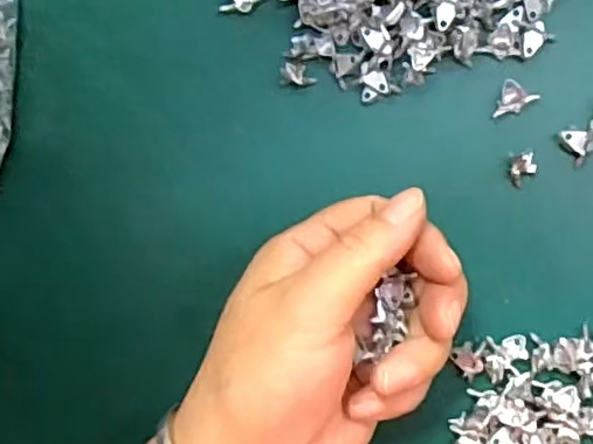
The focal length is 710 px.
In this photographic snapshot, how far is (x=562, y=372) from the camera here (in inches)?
10.37

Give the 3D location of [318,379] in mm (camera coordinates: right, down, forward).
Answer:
(7, 49, 220)

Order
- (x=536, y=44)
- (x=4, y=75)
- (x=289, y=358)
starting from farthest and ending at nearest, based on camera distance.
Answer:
1. (x=4, y=75)
2. (x=536, y=44)
3. (x=289, y=358)

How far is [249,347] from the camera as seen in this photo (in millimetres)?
222

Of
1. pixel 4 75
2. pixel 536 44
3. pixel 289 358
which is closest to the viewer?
pixel 289 358

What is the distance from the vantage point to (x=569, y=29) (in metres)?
0.265

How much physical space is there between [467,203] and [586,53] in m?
0.072

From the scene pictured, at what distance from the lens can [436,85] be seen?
277mm

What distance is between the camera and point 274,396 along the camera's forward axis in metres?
0.215

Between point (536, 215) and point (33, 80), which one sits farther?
point (33, 80)

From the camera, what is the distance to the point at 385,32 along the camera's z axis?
0.266 meters

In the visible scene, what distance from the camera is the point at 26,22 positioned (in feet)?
1.013

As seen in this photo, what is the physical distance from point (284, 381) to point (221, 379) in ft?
0.074

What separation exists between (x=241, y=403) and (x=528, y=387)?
0.379 feet

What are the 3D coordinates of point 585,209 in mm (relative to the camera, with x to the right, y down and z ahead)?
(110, -5, 265)

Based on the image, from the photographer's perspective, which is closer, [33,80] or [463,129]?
[463,129]

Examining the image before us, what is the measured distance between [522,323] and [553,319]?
12 millimetres

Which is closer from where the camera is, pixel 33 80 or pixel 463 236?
pixel 463 236

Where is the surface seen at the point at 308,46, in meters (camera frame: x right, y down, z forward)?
(0.005, -0.069, 0.281)

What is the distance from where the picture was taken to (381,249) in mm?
229

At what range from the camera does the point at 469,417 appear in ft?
0.885

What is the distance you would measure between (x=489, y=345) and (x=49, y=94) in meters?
0.209

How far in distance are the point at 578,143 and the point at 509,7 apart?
5.7 centimetres
